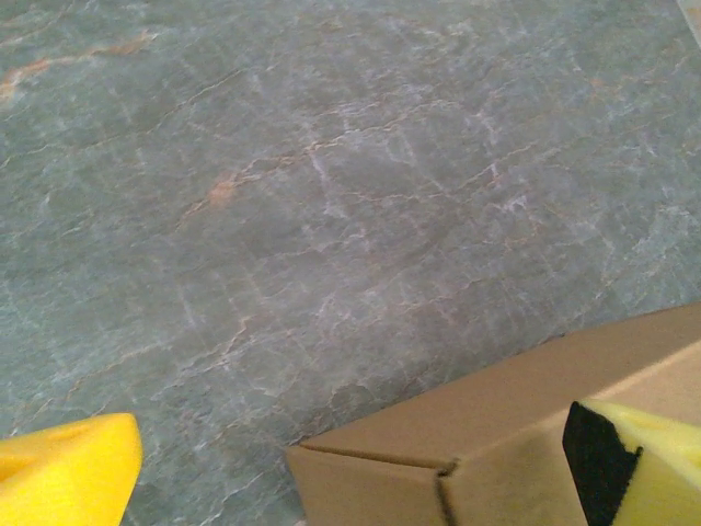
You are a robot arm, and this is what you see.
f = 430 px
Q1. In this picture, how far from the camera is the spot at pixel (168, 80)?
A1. 246 mm

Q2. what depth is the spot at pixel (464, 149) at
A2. 311 mm

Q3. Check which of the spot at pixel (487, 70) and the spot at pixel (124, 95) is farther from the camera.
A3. The spot at pixel (487, 70)

